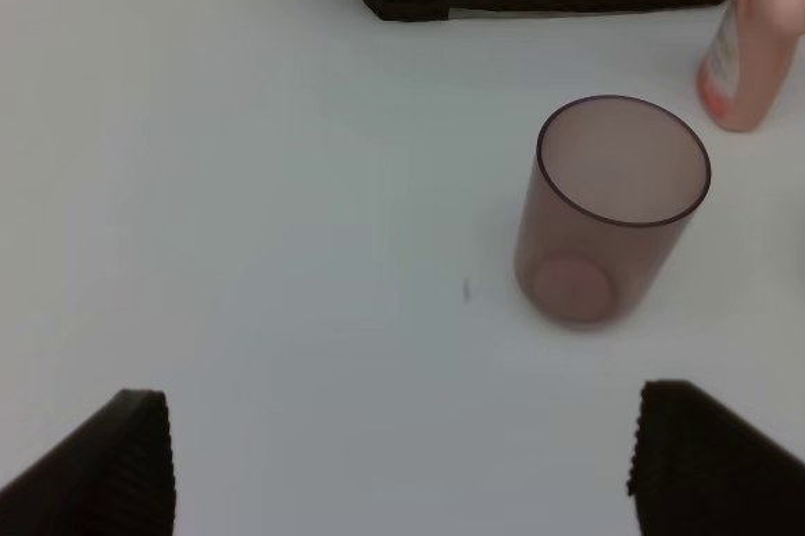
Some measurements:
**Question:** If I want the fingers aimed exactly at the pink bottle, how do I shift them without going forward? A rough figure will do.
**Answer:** right by 191 millimetres and up by 1 millimetre

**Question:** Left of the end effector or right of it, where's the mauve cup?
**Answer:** right

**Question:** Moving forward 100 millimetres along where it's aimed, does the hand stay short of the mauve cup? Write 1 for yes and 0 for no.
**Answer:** 1

